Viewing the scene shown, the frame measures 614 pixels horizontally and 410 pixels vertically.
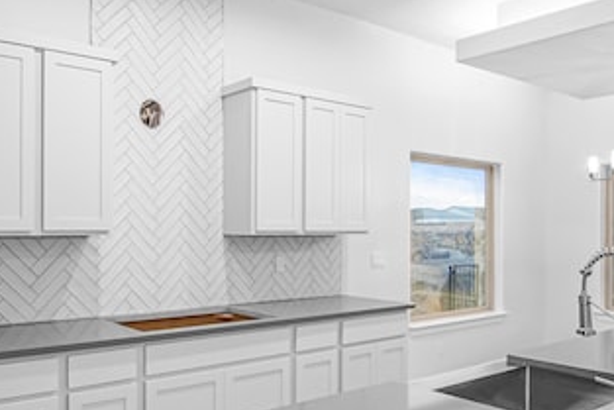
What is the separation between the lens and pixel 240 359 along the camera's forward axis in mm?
3196

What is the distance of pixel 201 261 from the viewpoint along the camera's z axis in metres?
3.77

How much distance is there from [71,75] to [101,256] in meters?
1.00

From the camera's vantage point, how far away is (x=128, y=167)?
343cm

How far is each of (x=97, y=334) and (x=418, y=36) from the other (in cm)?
384

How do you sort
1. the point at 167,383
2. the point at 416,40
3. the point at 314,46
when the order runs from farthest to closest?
1. the point at 416,40
2. the point at 314,46
3. the point at 167,383

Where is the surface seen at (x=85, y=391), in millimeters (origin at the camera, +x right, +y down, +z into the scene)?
(-998, 840, 2549)

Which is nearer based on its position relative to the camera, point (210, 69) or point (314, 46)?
point (210, 69)

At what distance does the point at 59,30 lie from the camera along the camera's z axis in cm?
320

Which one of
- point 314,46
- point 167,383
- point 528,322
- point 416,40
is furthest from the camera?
point 528,322

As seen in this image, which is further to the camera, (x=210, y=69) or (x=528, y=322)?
(x=528, y=322)

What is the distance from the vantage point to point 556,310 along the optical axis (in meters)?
6.66

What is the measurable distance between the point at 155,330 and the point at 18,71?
1461 millimetres

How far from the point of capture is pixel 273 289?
4208 mm

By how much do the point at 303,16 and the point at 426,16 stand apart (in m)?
1.02

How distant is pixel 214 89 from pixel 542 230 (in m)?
4.20

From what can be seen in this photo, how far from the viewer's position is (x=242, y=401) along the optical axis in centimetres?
319

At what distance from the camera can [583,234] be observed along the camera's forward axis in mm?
6466

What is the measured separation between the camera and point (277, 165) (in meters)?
3.82

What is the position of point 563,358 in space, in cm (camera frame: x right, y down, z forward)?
(97, 60, 254)

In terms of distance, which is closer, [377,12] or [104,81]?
[104,81]

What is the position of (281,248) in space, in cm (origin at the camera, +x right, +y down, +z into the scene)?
(-20, 31, 427)

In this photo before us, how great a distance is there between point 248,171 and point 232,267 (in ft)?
2.21
